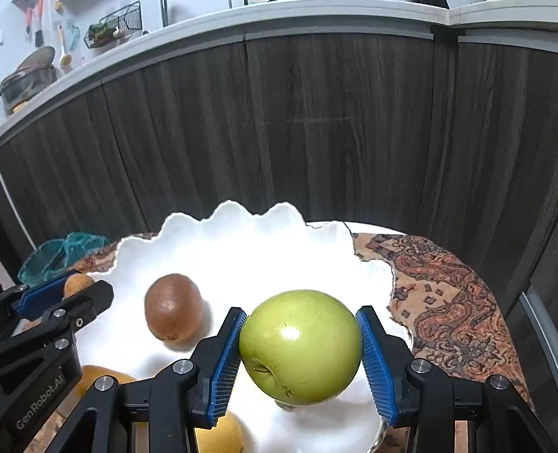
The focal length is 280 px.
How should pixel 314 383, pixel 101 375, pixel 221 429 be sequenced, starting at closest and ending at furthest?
pixel 314 383
pixel 221 429
pixel 101 375

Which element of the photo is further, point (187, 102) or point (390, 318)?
point (187, 102)

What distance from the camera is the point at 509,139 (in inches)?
11.70

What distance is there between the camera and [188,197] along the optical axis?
0.730 m

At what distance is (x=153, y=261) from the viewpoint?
0.899ft

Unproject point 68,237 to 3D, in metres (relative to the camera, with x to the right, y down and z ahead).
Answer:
(-0.825, 0.029, 0.858)

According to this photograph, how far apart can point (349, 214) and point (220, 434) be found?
629mm

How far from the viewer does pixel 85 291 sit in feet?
0.418

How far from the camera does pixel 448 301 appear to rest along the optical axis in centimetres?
23.0

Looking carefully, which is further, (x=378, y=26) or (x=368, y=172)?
(x=368, y=172)

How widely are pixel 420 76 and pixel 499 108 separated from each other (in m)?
0.216

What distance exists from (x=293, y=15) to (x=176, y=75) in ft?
0.945

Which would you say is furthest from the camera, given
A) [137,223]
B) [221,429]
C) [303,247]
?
[137,223]

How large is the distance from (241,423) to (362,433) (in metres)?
0.099

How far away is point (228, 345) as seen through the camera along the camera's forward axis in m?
0.088

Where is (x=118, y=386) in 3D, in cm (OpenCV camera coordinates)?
(-5.0, 4.7, 6.3)

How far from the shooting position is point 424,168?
59.5cm

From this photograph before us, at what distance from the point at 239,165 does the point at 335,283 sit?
19.41 inches

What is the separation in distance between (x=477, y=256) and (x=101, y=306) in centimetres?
55.5

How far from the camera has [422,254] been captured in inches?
11.40

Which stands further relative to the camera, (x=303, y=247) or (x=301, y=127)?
(x=301, y=127)

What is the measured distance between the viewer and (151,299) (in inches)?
8.48

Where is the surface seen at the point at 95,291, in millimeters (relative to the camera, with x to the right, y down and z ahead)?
(-109, 36, 135)
